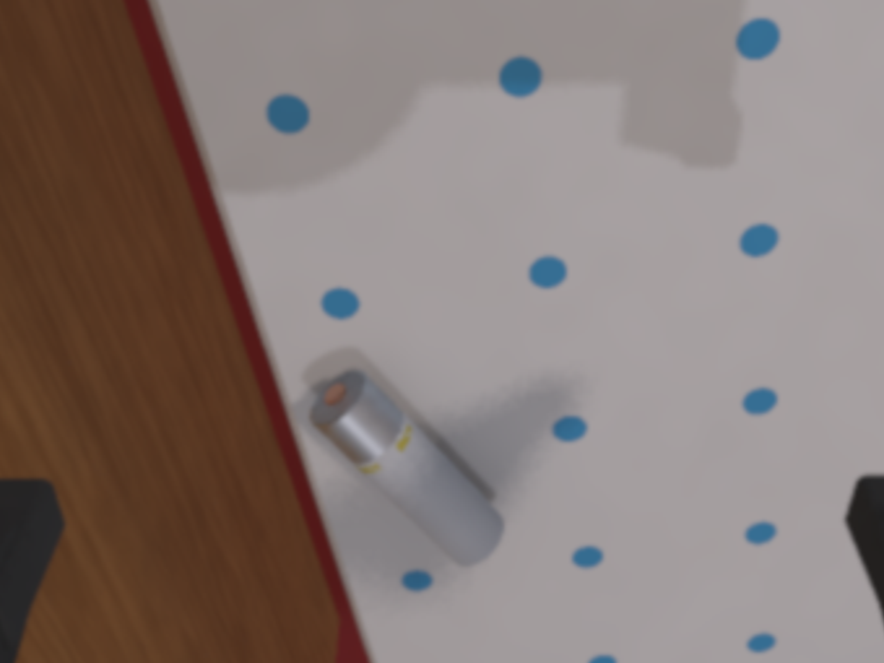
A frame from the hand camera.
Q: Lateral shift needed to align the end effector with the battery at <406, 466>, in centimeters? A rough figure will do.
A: 1 cm left
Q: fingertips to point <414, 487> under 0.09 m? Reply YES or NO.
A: YES
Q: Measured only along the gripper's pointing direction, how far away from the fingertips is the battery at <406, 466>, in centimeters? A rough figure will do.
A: 5 cm
